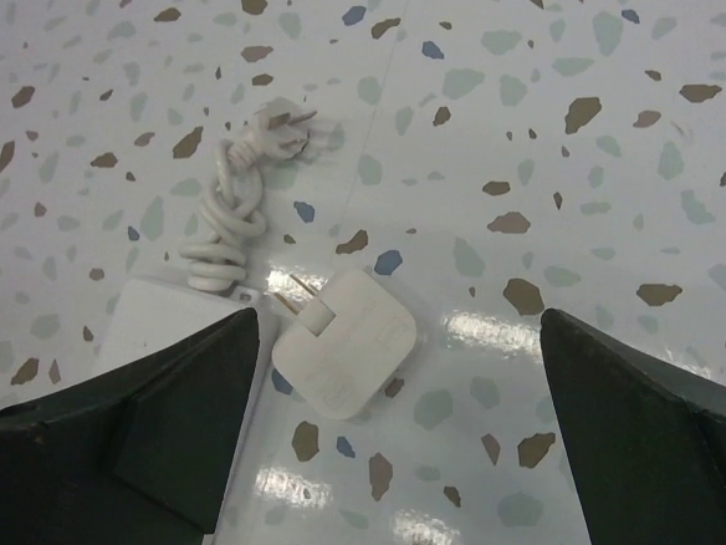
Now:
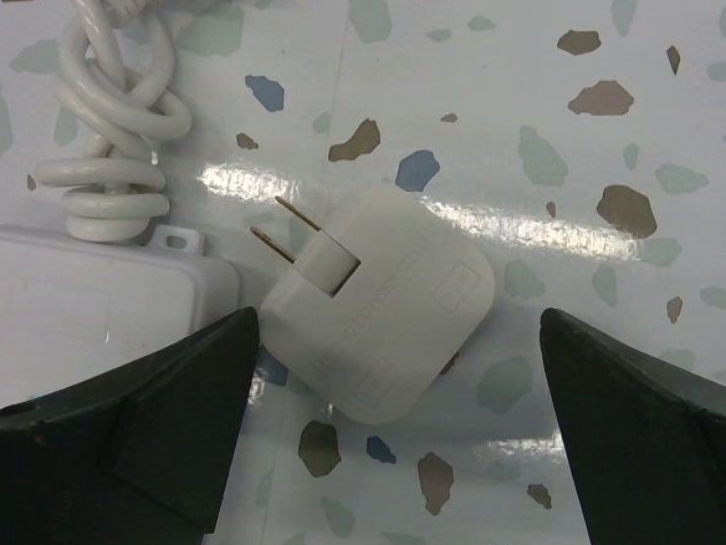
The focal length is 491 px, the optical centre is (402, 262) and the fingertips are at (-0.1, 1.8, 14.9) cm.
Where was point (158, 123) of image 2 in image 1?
[246, 227]
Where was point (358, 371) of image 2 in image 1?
[328, 385]
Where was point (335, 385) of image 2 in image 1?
[314, 393]
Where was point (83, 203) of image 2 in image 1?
[199, 267]
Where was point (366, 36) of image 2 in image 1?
[366, 181]
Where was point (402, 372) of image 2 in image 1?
[354, 387]
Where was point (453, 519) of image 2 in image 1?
[389, 506]
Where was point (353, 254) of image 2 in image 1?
[332, 310]
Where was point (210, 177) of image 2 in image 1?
[270, 260]
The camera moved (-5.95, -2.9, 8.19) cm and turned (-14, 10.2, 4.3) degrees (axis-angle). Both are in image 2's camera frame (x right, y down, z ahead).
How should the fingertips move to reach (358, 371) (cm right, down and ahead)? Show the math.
Same point in image 1: (328, 385)
Lens distortion: small
Without the rotation = (328, 385) rotated by (14, -10.2, -4.3) degrees = (244, 273)
Disparity in x = 244 - 358 = -114 px
Pixels from centre = 244 - 402 = -158 px
Depth = (focal length * move right - pixels from centre * move ahead) / disparity = (491 * (-5.95) - (-158) * 8.19) / (-114) = (-2921.45 - (-1294.02)) / (-114) = -1627.43 / (-114) = 14.3 cm
Right of the camera = (x - centre x) * depth / focal length = (358 - 402) * 14.3 / 491 = -1.3 cm
Down from the camera = (y - centre y) * depth / focal length = (371 - 262) * 14.3 / 491 = 3.2 cm
From the fingertips = (right, down, depth) - fingertips = (-1.3, 3.2, 14.3) - (-0.1, 1.8, 14.9) = (-1.2, 1.4, -0.6) cm
Between the fingers? yes
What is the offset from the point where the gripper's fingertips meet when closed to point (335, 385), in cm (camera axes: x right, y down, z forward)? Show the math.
Same point in image 1: (314, 393)
Lens distortion: small
Without the rotation = (314, 393) rotated by (14, -10.2, -4.3) degrees = (230, 283)
Disparity in x = 230 - 335 = -105 px
Pixels from centre = 230 - 402 = -172 px
Depth = (focal length * move right - pixels from centre * move ahead) / disparity = (491 * (-5.95) - (-172) * 8.19) / (-105) = (-2921.45 - (-1408.68)) / (-105) = -1512.77 / (-105) = 14.4 cm
Right of the camera = (x - centre x) * depth / focal length = (335 - 402) * 14.4 / 491 = -2.0 cm
Down from the camera = (y - centre y) * depth / focal length = (385 - 262) * 14.4 / 491 = 3.6 cm
From the fingertips = (right, down, depth) - fingertips = (-2.0, 3.6, 14.4) - (-0.1, 1.8, 14.9) = (-1.9, 1.8, -0.5) cm
Between the fingers? yes
